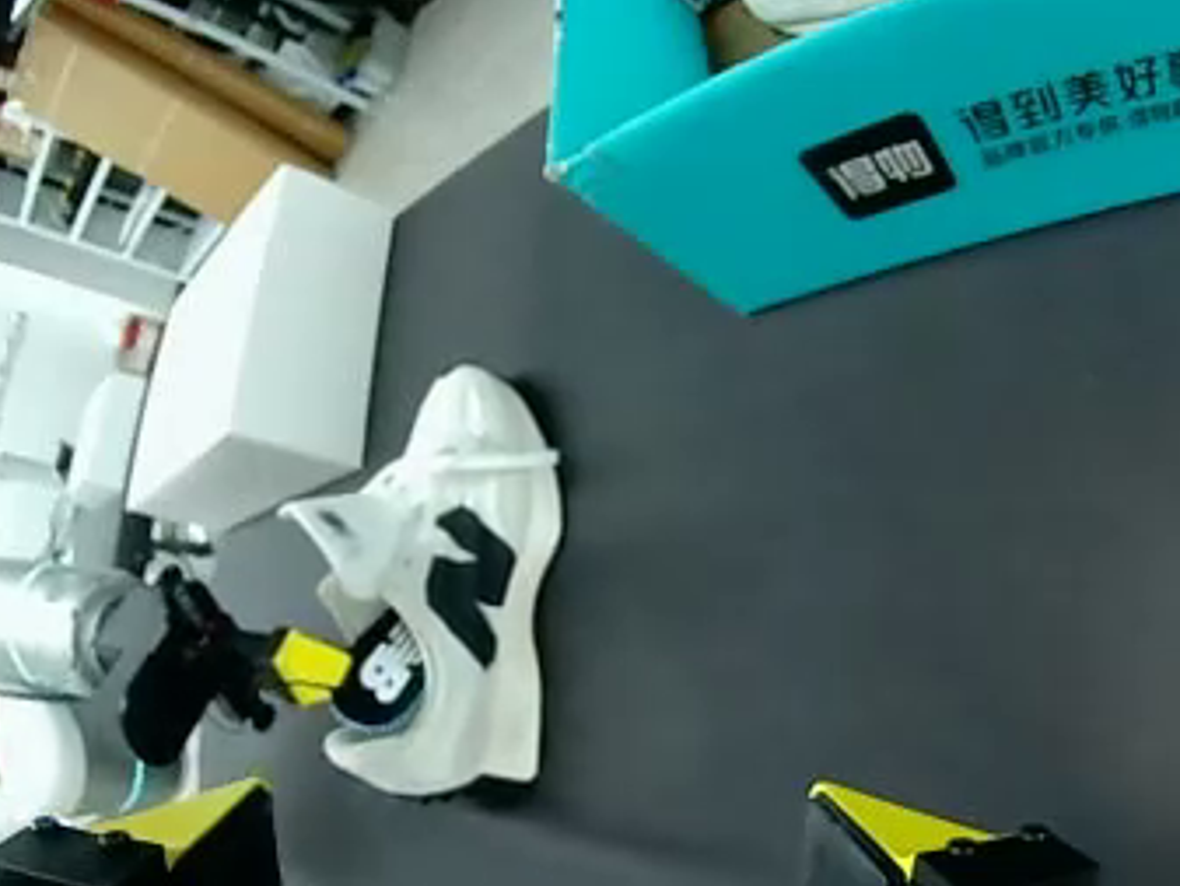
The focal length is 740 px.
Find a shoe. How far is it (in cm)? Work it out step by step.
Pixel: (442, 548)
Edge pixels: (325, 602), (546, 563)
Span in the image = √((546 − 325)² + (602 − 563)²) = 224 px
True span ≈ 14.2 cm
Distance from the camera = focal length × true span / span in the image = 740 × 14.2 / 224 = 46.9 cm
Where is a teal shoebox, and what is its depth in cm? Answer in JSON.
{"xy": [947, 78], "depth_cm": 20.6}
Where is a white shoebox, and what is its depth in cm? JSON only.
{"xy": [253, 418], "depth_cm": 60.6}
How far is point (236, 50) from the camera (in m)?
2.69
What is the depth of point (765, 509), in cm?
37.1
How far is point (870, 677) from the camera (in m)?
0.31
